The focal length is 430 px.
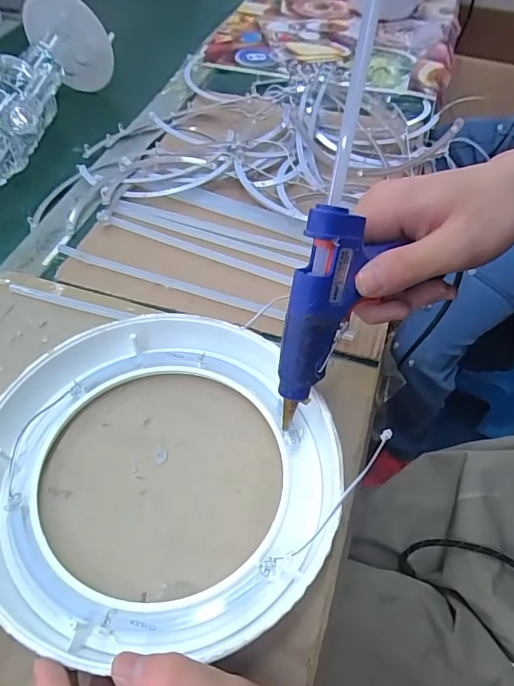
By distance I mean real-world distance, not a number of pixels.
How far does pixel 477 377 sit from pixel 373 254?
3.025 ft

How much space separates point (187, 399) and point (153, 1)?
3.630 feet

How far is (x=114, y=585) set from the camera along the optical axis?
0.23 meters

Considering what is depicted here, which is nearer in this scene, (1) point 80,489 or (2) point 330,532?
(2) point 330,532

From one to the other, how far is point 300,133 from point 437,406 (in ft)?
1.88

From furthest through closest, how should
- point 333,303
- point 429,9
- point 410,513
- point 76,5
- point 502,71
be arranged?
point 502,71
point 429,9
point 76,5
point 410,513
point 333,303

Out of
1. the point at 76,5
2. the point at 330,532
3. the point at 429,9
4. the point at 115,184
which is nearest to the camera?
the point at 330,532

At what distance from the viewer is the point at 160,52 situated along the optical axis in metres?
1.15

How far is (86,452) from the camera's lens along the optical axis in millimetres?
281

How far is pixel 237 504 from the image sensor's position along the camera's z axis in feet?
0.86

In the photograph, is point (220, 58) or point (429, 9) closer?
point (220, 58)

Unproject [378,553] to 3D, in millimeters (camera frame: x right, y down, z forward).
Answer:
(110, 190, 372)

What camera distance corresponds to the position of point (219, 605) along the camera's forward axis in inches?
8.69

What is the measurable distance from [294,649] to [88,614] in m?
0.11

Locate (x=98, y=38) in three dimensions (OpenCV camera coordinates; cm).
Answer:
(-19.1, -35.9, 56.6)

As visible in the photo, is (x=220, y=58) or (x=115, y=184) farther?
(x=220, y=58)

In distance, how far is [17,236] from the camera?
476 millimetres

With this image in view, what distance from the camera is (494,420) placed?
1.10 meters

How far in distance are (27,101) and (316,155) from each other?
11.28 inches

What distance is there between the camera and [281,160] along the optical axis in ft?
1.58

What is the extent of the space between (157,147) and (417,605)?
1.622ft

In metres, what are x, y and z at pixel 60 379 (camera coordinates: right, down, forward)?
(-0.136, 0.027, 0.294)

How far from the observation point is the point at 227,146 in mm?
480
